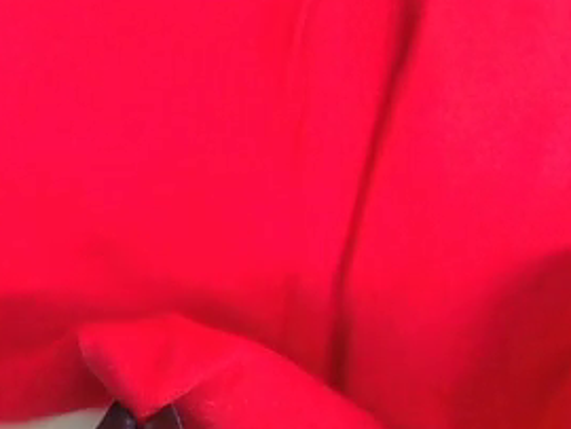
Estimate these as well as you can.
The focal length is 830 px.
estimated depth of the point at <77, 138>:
18.2 cm
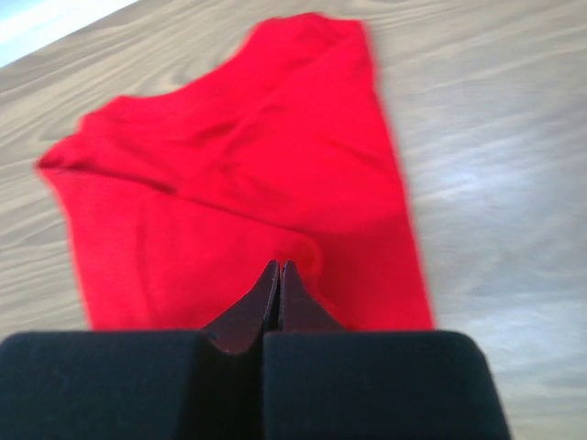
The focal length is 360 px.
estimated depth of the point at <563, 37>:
18.7 cm
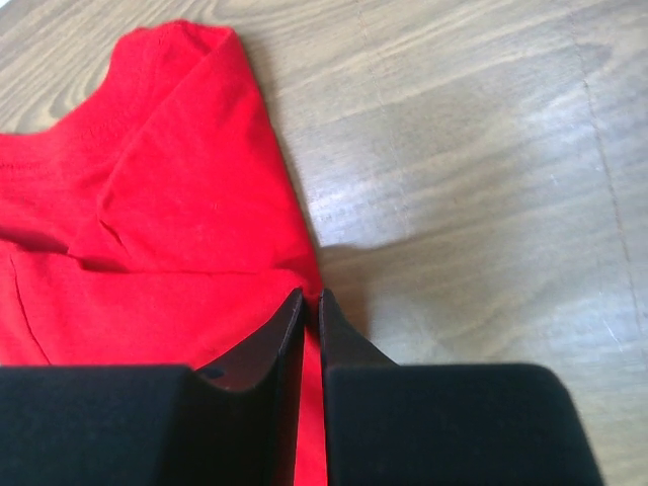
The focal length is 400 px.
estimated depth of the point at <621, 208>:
13.7 cm
